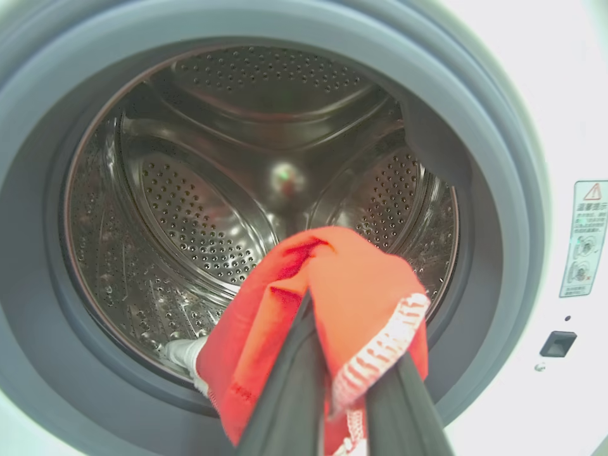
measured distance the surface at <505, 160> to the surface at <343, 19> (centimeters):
10.0
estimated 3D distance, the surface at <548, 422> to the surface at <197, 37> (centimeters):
34.2
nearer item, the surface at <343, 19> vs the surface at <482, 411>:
surface at <343, 19>
